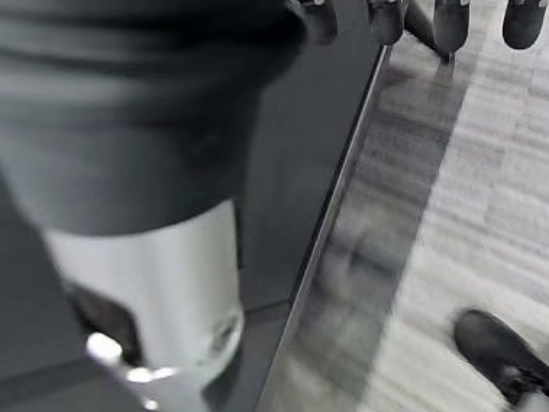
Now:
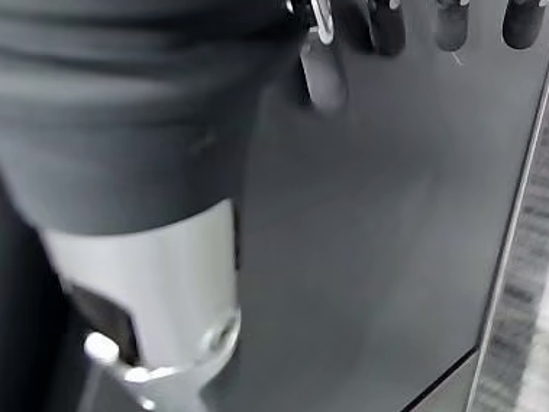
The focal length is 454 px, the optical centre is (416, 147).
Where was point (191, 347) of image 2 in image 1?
on the gripper
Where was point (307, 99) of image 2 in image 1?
hidden
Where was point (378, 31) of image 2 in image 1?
on the gripper
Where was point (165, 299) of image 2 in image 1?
on the gripper
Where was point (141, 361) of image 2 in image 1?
on the gripper
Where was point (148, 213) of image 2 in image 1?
on the gripper
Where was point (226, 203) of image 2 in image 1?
on the gripper
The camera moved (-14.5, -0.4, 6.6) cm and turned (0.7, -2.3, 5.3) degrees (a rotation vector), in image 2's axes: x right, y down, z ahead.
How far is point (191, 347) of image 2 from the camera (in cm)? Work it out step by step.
Same point in image 1: it moves with the camera, so can't triangulate
Depth ≈ 6.9 cm
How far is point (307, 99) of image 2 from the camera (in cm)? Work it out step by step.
Same point in image 1: hidden, so can't triangulate
Depth ≈ 16.5 cm
